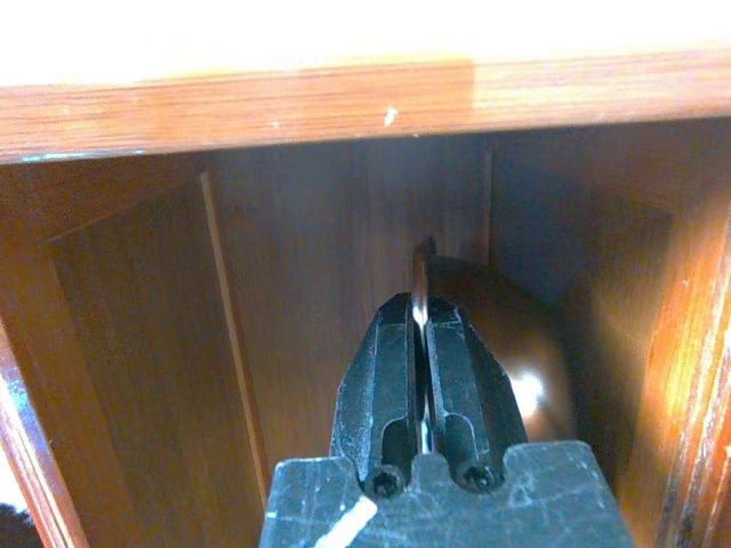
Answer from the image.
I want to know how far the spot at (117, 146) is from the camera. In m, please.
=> 0.069 metres
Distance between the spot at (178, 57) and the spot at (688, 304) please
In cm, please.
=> 10.4 centimetres
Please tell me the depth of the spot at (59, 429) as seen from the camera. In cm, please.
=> 10.0 centimetres
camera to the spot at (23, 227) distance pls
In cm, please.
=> 9.1 centimetres
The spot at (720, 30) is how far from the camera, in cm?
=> 6.4 centimetres
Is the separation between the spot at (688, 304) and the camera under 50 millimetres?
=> no
